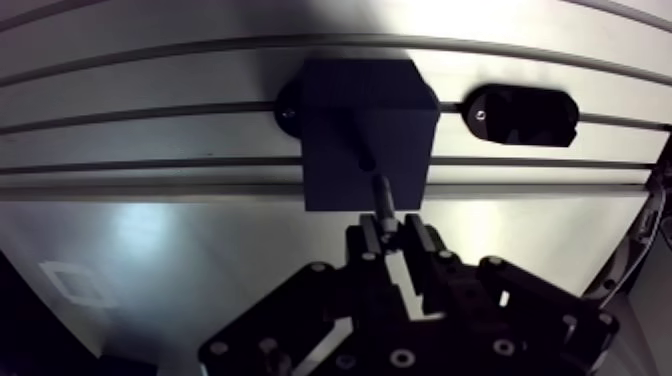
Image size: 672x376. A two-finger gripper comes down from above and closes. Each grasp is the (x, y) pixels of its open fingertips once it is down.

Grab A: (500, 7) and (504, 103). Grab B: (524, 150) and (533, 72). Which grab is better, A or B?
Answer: B

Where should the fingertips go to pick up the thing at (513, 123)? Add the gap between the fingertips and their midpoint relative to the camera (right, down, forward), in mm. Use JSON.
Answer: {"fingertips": [[520, 152], [525, 71]], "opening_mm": 74, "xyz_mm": [154, -59, 260]}

